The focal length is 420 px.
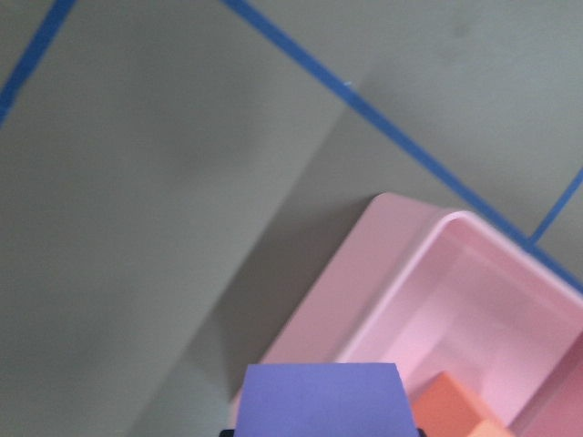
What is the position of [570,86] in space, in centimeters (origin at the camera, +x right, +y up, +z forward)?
(22.5, 10.8, 34.0)

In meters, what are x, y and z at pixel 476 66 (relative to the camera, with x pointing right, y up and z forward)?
(0.140, 0.116, 0.318)

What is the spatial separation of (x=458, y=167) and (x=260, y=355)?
22.2 cm

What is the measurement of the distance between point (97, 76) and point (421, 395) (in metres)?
0.381

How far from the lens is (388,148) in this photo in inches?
12.66

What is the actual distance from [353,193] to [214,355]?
17.1cm

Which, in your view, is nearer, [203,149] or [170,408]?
[203,149]

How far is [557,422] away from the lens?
0.429 m

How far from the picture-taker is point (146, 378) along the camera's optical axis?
33.4cm

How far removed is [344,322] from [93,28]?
23.9cm

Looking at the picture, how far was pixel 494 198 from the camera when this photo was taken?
35.5 centimetres

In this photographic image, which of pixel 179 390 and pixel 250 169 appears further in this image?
pixel 179 390

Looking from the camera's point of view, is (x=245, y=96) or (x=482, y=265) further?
(x=482, y=265)

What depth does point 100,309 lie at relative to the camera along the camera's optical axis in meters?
0.310

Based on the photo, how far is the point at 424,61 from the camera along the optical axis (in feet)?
1.010

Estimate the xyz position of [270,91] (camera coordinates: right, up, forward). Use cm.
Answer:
(-1.5, 8.9, 29.0)

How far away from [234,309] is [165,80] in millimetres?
175

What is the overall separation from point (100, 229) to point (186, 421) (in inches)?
7.00

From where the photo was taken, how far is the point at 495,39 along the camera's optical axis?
0.315 metres

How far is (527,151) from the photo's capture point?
34.9 centimetres

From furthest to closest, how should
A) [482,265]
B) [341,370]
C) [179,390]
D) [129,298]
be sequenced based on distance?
[482,265]
[179,390]
[129,298]
[341,370]

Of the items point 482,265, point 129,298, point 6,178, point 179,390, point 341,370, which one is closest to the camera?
point 341,370

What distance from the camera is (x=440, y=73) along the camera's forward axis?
12.33 inches
